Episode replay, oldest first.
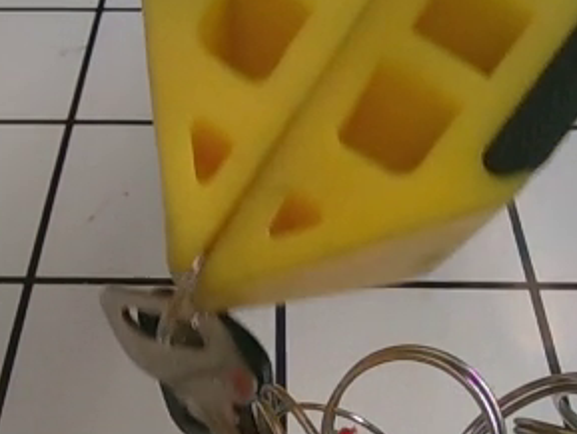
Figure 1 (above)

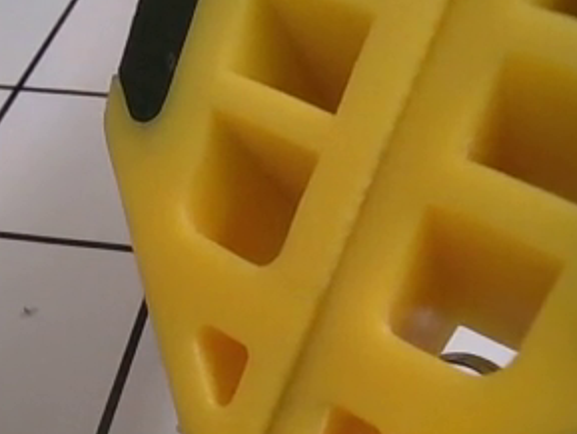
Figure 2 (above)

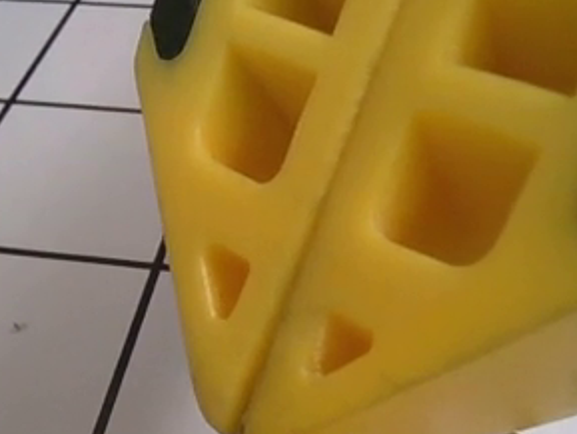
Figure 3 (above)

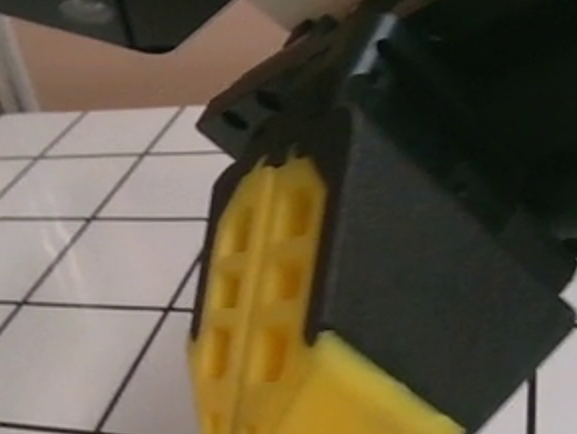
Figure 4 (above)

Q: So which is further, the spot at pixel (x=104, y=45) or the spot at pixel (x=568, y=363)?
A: the spot at pixel (x=104, y=45)
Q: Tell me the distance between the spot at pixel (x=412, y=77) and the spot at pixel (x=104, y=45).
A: 68.3 cm
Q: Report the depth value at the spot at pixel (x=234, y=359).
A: 14.1 cm
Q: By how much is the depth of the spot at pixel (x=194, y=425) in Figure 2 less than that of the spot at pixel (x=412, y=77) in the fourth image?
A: 7.4 cm
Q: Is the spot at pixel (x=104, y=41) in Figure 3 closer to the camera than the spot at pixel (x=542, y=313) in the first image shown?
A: no
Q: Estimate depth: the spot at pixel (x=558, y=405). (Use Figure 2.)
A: 5.5 cm
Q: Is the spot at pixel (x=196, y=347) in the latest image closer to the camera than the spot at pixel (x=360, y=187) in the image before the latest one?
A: no
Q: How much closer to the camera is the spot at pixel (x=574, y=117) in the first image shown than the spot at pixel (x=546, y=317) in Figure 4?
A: 5.5 cm
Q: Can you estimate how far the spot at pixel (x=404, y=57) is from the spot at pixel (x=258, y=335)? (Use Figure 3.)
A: 2.5 cm
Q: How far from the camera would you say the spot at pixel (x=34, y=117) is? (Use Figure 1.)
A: 38.4 cm
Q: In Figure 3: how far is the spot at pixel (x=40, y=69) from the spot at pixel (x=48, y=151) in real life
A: 7.2 cm
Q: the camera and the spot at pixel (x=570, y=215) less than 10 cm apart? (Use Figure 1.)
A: no
